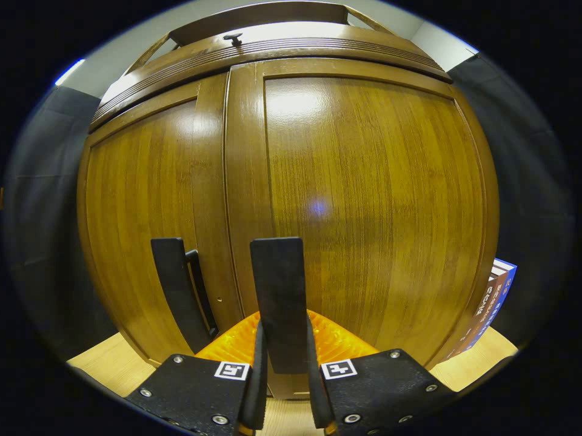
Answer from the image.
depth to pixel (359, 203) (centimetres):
17.9
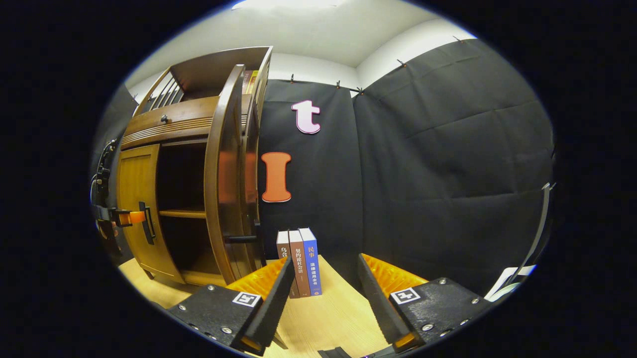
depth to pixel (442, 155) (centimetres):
56.1
